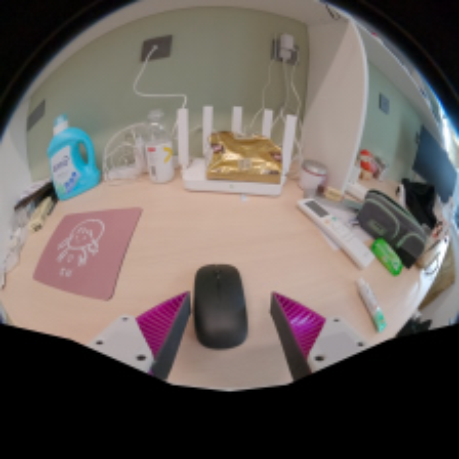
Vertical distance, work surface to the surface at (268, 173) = 6.0 centimetres.
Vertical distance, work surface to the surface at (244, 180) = 4.0 centimetres.
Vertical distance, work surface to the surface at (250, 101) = 19.9 centimetres.
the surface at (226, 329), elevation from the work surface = 2.7 centimetres.
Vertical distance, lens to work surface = 20.6 centimetres.
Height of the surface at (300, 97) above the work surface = 24.1 centimetres.
